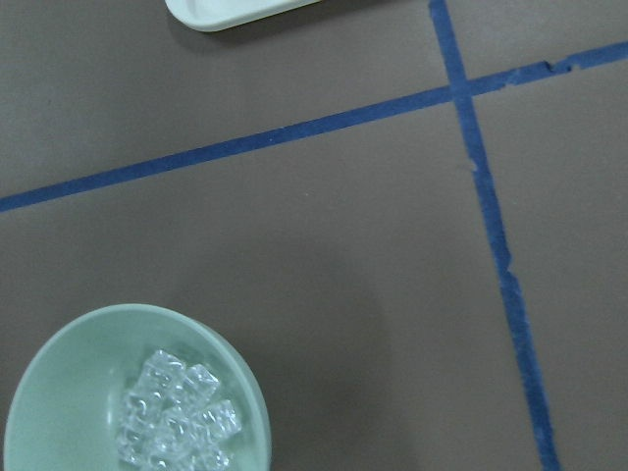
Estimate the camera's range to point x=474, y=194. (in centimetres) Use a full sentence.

From where the picture was taken, point x=474, y=194 is about 25.1 centimetres away.

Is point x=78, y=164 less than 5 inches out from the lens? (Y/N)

N

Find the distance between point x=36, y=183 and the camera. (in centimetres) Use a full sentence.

Point x=36, y=183 appears at a camera distance of 31.1 centimetres.

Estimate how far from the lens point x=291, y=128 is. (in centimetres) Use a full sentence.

The camera is separated from point x=291, y=128 by 27.8 centimetres.

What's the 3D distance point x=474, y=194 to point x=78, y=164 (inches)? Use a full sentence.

Measured point to point, point x=474, y=194 and point x=78, y=164 are 10.0 inches apart.

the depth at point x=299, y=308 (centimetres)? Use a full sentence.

From the lens, point x=299, y=308 is about 26.2 centimetres away.

